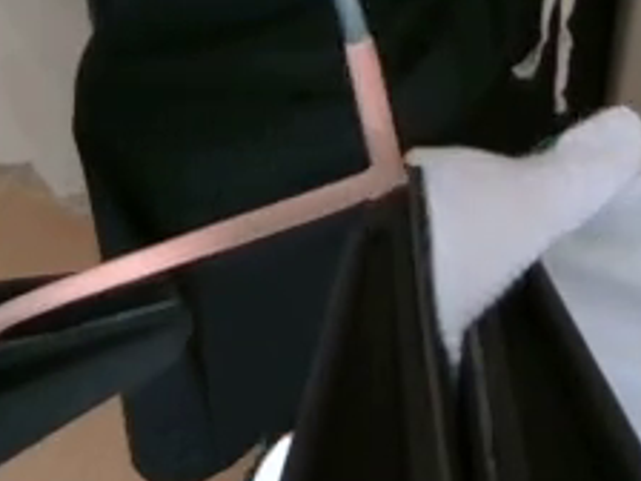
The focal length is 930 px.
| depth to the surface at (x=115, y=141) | 19.1 inches. |
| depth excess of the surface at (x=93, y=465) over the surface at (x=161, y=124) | 35.8 inches. |
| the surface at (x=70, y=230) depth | 65.2 inches. |
